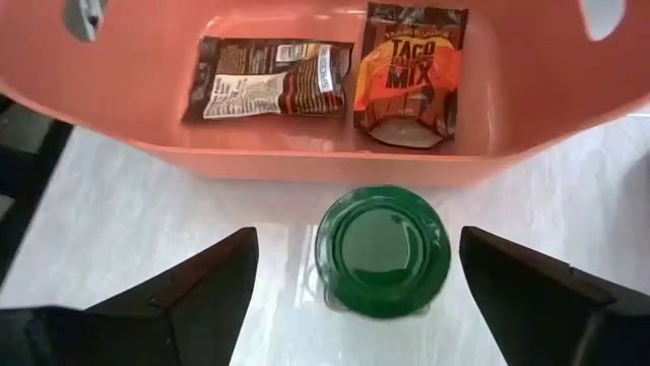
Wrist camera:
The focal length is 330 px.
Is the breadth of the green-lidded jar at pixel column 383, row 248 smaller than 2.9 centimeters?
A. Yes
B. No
B

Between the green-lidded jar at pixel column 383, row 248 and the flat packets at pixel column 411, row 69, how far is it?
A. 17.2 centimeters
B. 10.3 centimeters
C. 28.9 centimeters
A

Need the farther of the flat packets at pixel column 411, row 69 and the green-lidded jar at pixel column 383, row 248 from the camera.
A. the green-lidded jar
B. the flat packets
B

